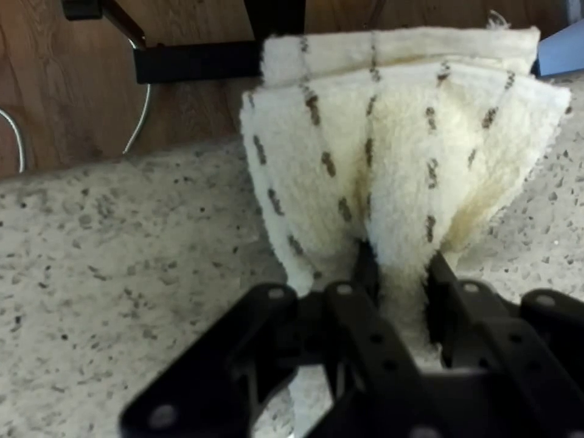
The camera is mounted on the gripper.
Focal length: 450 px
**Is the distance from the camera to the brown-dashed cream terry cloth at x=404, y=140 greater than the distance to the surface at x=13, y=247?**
no

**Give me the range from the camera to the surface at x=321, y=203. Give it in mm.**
~149 millimetres

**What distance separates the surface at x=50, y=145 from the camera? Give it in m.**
~1.051 metres

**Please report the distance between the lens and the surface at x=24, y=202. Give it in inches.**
~7.0 inches

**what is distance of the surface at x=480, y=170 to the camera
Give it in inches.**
~5.7 inches

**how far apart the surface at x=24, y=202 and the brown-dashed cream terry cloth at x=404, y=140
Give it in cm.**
~14.6 centimetres

